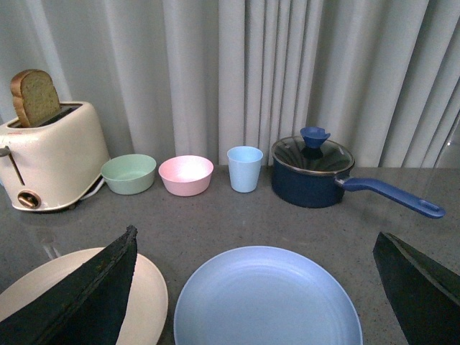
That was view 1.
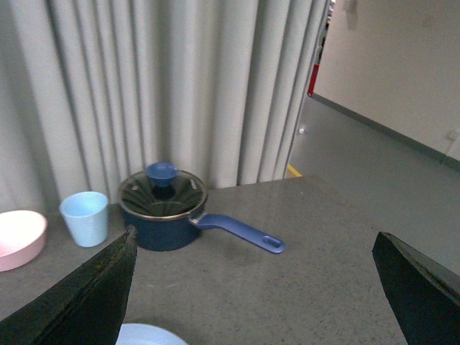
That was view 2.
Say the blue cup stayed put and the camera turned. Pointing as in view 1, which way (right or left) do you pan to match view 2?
right

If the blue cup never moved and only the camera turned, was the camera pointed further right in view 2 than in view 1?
yes

